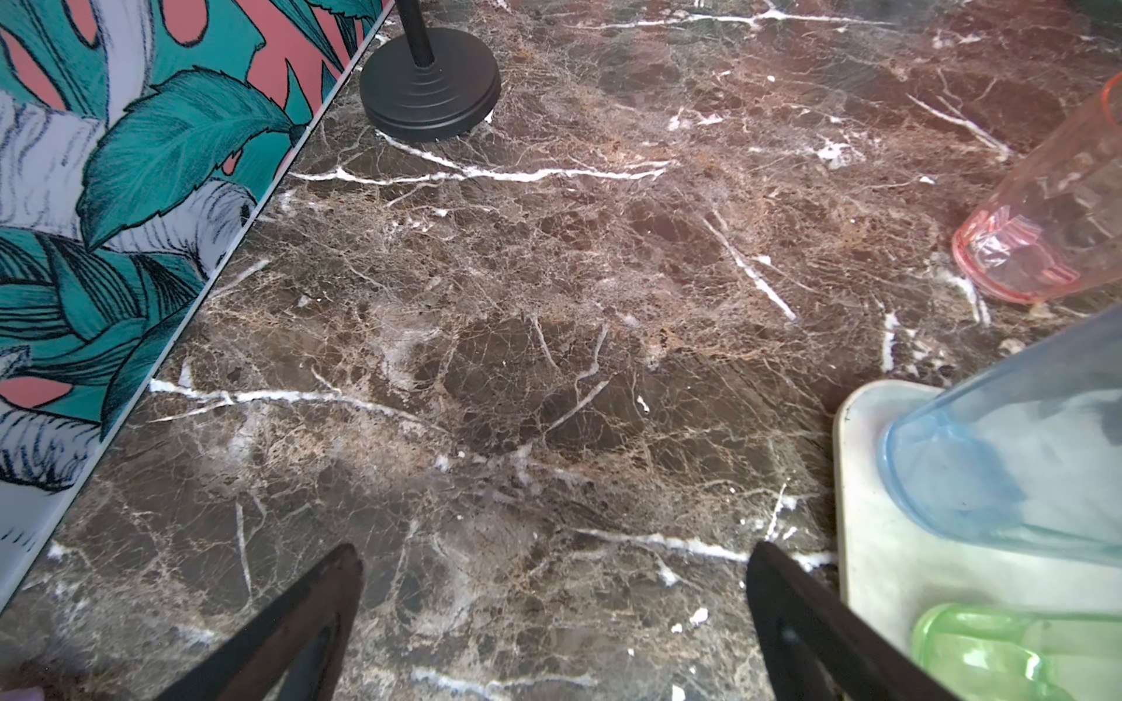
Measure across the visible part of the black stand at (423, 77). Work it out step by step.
Actual size ≈ 11.1 cm
Edge pixels: (373, 52), (491, 111)
Size in the image = √((491 - 373)² + (111 - 52)²) = 132 px
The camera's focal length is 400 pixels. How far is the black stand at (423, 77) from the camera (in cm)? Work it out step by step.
Depth = focal length · actual size / size in the image = 400 · 11.1 / 132 = 33.6 cm
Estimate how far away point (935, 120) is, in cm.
30.4
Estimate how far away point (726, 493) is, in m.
0.204
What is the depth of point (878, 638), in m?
0.064
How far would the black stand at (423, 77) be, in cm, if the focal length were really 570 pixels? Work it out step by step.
Depth = focal length · actual size / size in the image = 570 · 11.1 / 132 = 47.9 cm
